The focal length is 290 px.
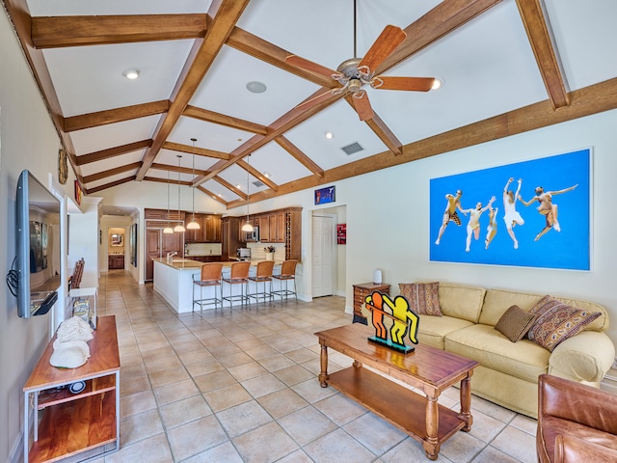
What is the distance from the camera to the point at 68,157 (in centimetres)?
444

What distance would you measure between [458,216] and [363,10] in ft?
9.09

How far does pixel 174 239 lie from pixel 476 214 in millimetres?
9744

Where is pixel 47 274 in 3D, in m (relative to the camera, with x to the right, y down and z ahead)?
(-2.14, 0.35, 2.39)

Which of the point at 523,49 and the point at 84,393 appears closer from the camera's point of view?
the point at 84,393

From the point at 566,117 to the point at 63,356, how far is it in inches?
200

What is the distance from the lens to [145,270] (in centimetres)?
994

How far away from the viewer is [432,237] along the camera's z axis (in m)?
4.36

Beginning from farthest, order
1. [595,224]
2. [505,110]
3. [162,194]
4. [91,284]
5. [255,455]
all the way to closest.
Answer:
[162,194], [91,284], [505,110], [595,224], [255,455]

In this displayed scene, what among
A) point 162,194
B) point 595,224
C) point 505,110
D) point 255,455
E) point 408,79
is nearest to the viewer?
point 255,455

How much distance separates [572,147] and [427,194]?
171cm

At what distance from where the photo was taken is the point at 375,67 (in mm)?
2264

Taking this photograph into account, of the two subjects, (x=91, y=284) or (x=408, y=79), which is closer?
(x=408, y=79)

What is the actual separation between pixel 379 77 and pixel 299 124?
2916mm

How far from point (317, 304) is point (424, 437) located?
4699mm

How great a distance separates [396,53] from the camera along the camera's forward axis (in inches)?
121

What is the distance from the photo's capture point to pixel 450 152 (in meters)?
4.18

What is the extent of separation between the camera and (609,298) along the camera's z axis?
9.35 ft

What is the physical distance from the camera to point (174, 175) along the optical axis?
945 cm

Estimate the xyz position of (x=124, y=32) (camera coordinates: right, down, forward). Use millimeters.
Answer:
(-1495, -1620, 2375)

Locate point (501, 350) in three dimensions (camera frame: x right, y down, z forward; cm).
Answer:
(176, 108, 265)

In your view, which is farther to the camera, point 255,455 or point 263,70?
point 263,70

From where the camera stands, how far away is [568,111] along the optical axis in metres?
3.09
